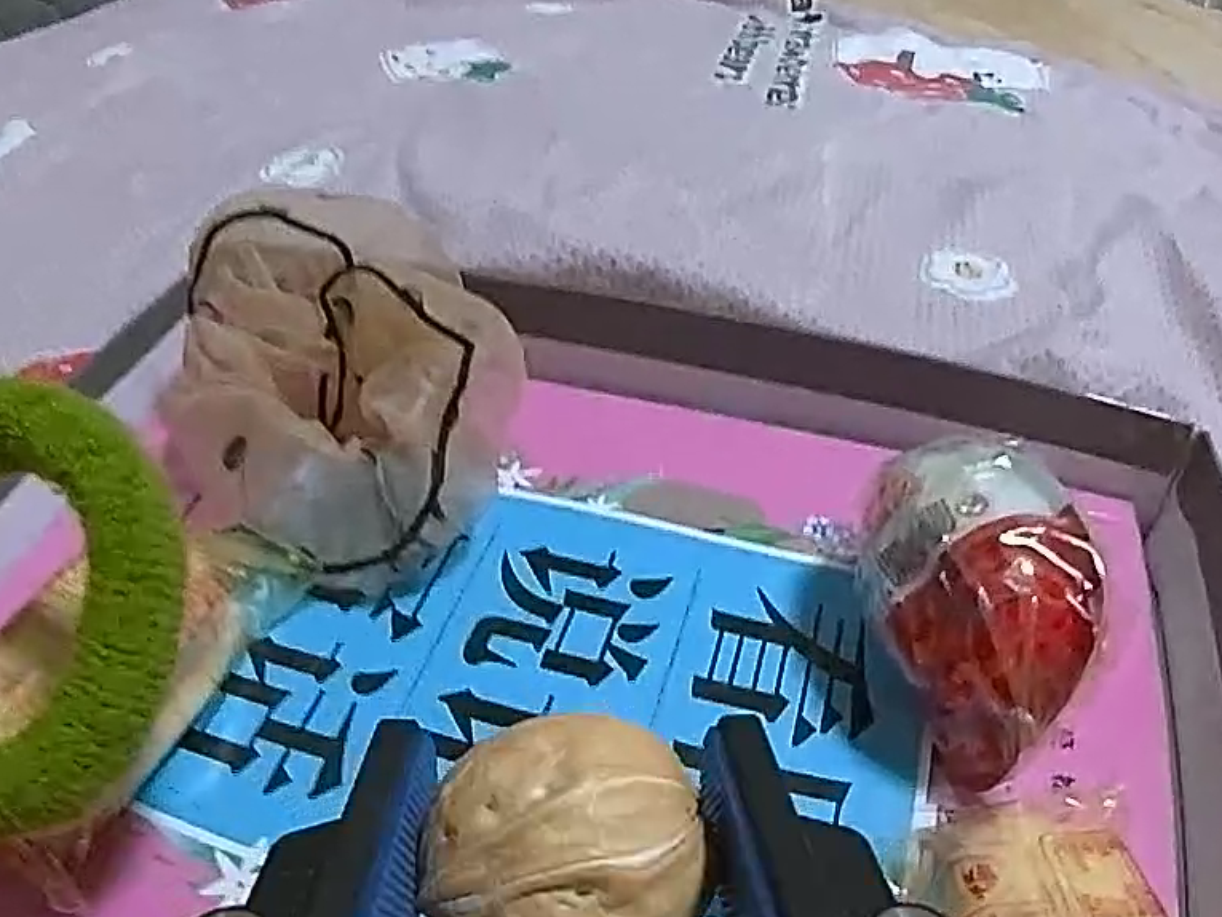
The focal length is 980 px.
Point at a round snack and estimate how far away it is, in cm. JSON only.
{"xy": [561, 852], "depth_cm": 9.5}
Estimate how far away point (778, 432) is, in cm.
26.9
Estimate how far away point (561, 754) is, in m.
0.102
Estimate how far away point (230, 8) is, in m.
0.598
